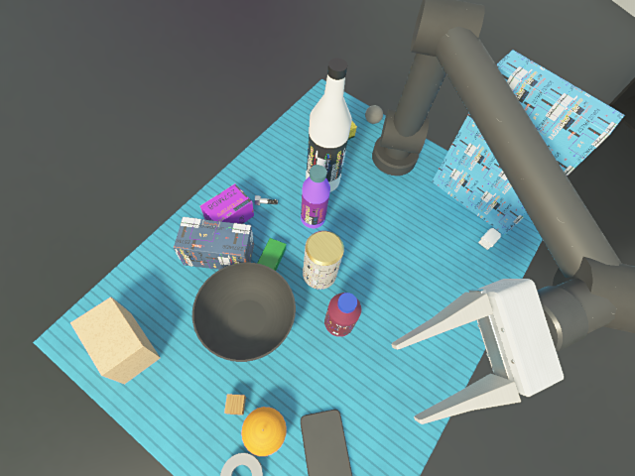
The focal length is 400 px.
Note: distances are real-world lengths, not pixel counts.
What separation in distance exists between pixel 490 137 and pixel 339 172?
1.131ft

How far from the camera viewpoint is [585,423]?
4.449 feet

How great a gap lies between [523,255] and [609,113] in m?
0.326

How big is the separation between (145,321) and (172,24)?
2.000m

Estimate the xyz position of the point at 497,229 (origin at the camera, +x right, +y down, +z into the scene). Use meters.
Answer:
(0.385, -0.018, 0.853)

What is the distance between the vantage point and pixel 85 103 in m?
1.860

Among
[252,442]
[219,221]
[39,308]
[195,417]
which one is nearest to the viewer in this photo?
[252,442]

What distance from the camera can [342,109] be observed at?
68.4 cm

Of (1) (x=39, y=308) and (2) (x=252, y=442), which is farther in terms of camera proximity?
(1) (x=39, y=308)

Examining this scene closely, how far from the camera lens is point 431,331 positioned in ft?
1.312

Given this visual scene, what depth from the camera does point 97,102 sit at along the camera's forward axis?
1.867 meters

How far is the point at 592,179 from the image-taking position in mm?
1850

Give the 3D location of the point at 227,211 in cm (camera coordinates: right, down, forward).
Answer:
(-17.2, -5.0, 76.5)

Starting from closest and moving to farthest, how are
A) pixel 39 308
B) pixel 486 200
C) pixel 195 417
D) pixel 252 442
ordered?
1. pixel 252 442
2. pixel 195 417
3. pixel 486 200
4. pixel 39 308

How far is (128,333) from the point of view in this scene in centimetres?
61.4

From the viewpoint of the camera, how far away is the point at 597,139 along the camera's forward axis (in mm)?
589

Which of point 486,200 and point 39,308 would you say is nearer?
point 486,200

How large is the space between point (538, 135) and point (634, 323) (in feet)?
0.817

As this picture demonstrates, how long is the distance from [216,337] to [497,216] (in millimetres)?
606

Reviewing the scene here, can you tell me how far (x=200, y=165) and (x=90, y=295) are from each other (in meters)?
1.099

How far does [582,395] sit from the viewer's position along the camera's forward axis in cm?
139.9

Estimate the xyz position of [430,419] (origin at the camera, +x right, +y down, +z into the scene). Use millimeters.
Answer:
(111, 180, 394)

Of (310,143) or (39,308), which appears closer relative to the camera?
(310,143)
